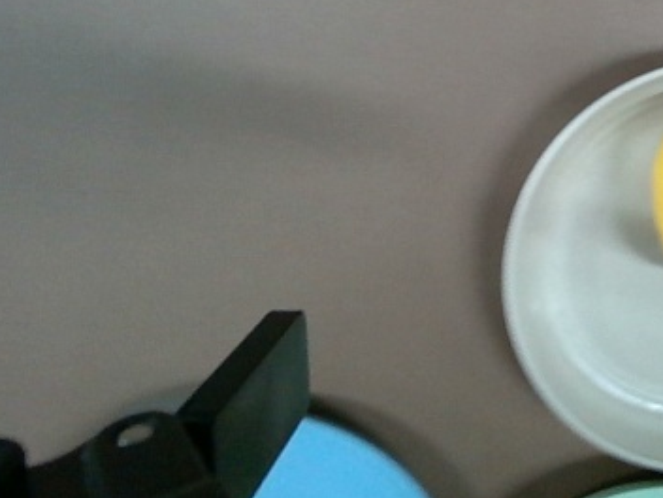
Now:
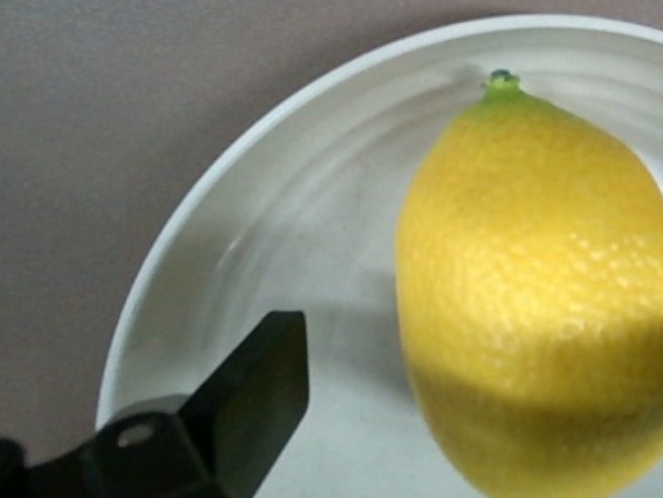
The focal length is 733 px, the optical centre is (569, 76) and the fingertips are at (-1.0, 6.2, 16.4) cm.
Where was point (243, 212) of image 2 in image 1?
[569, 154]
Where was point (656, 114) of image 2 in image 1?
out of view
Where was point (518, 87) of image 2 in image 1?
out of view
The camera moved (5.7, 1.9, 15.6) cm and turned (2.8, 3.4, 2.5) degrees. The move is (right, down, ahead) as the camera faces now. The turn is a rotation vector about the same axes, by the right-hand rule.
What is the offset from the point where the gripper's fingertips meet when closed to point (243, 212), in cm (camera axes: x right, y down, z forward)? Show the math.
Same point in image 1: (569, 154)
Lens distortion: small
With the camera's turn undone = (569, 154) rotated by (-2.8, -3.4, -2.5) degrees = (530, 191)
Parallax in x = 530 - 243 = 287 px
Pixels from centre = 530 - 569 = -39 px
Depth = (focal length × move right - pixels from centre × move ahead) / parallax = (733 × 5.7 - (-39) × 15.6) / 287 = (4178.1 - (-608.4)) / 287 = 4786.5 / 287 = 16.7 cm
Right of the camera = (x - centre x) × depth / focal length = (243 - 569) × 16.7 / 733 = -7.4 cm
Down from the camera = (y - centre y) × depth / focal length = (212 - 76) × 16.7 / 733 = 3.1 cm
Offset = (right, down, depth) - fingertips = (-7.4, 3.1, 16.7) - (-1.0, 6.2, 16.4) = (-6.4, -3.1, 0.3) cm
Between the fingers? no
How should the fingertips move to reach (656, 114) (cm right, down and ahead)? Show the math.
Same point in image 1: out of view, so can't triangulate
Depth ≈ 18.4 cm
Right of the camera = (x - centre x) × depth / focal length = (656 - 569) × 18.4 / 733 = 2.2 cm
Down from the camera = (y - centre y) × depth / focal length = (114 - 76) × 18.4 / 733 = 1.0 cm
Offset = (right, down, depth) - fingertips = (2.2, 1.0, 18.4) - (-1.0, 6.2, 16.4) = (3.2, -5.2, 2.0) cm
Between the fingers? no
